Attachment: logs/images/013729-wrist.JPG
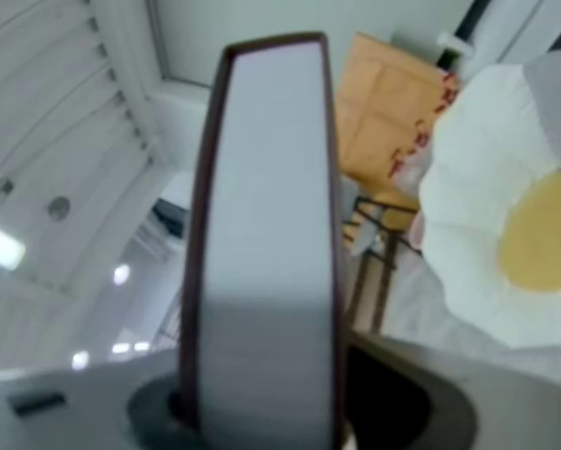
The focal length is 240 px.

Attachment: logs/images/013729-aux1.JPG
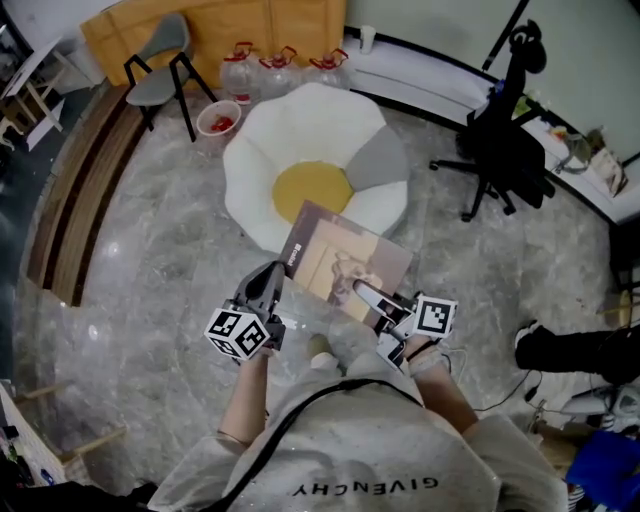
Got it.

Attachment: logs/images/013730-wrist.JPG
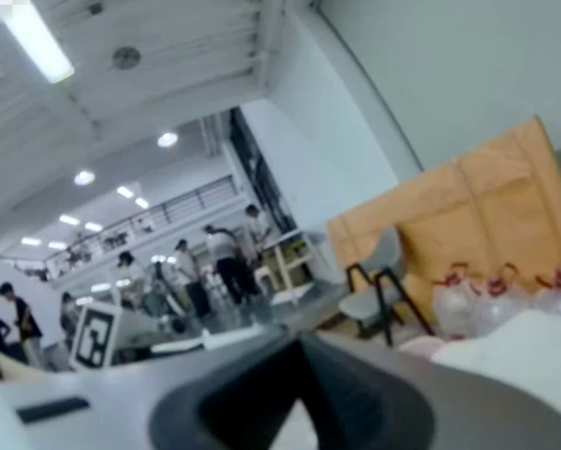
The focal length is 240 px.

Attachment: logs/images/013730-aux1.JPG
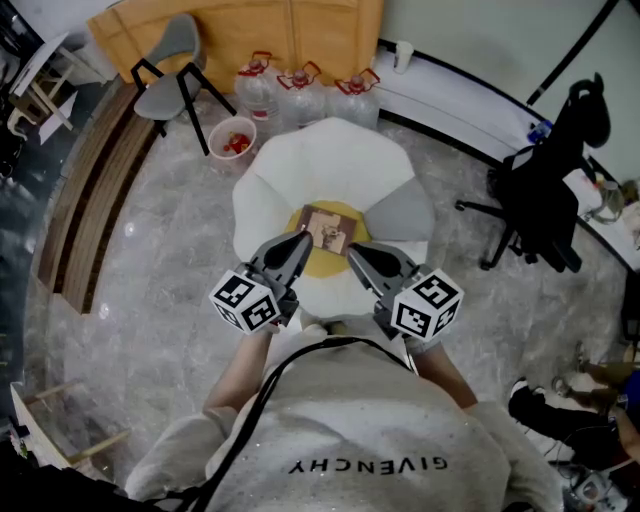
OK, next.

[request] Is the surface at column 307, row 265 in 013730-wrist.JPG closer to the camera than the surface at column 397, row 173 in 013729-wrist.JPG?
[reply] No.
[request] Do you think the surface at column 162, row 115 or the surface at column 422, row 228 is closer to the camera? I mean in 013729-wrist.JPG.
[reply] The surface at column 422, row 228.
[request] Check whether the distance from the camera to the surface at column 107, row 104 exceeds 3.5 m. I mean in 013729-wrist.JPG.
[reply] No.
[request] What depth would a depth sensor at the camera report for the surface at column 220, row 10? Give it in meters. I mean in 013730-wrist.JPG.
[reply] 1.47 m.
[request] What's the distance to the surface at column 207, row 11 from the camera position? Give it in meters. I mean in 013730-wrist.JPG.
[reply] 1.43 m.
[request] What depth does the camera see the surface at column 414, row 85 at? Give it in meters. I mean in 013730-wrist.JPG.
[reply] 1.09 m.
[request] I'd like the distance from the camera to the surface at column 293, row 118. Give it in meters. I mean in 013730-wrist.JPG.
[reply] 2.20 m.
